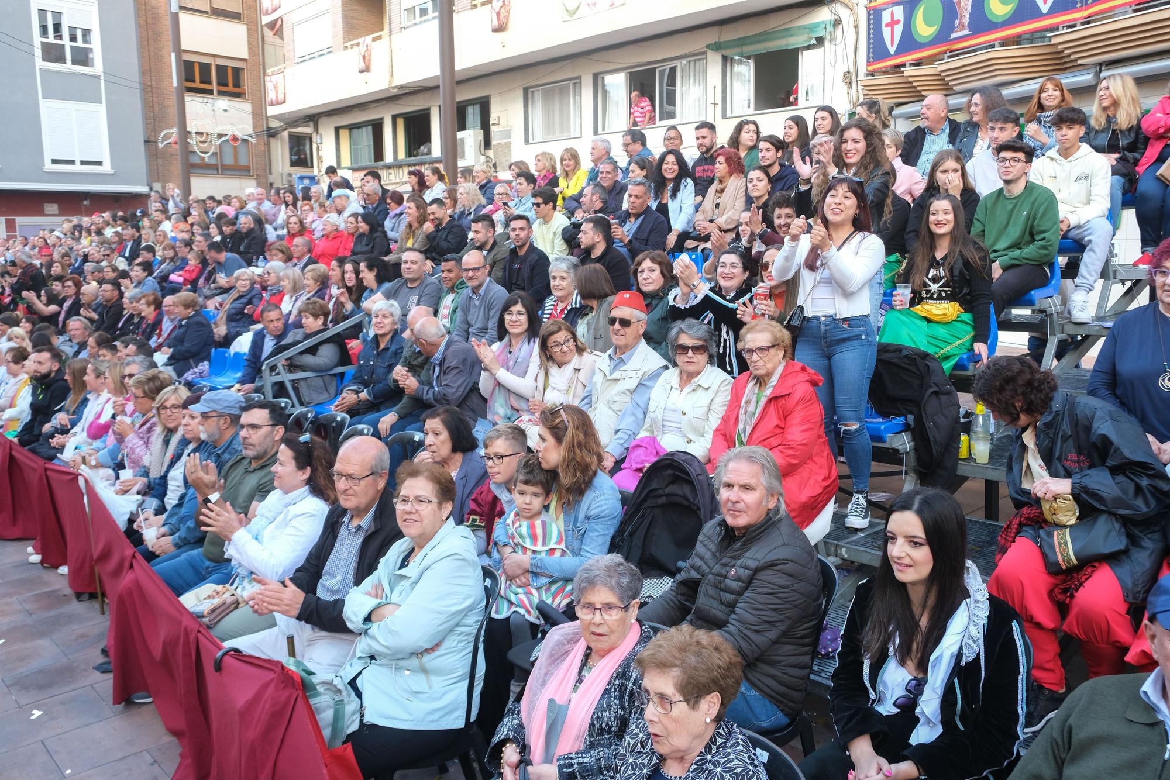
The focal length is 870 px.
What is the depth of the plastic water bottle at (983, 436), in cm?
479.3
